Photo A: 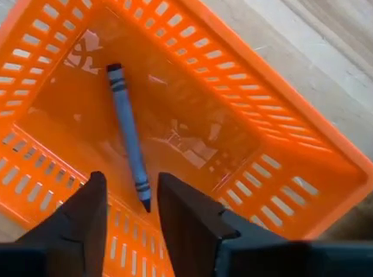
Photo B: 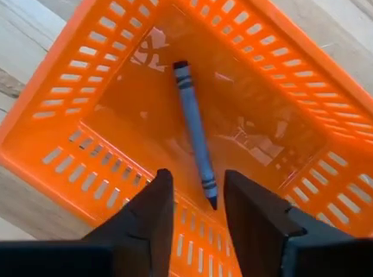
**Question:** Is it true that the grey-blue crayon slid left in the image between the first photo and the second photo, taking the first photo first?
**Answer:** No.

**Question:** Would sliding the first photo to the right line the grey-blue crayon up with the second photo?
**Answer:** Yes.

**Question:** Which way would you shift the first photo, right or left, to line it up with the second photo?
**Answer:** Right.

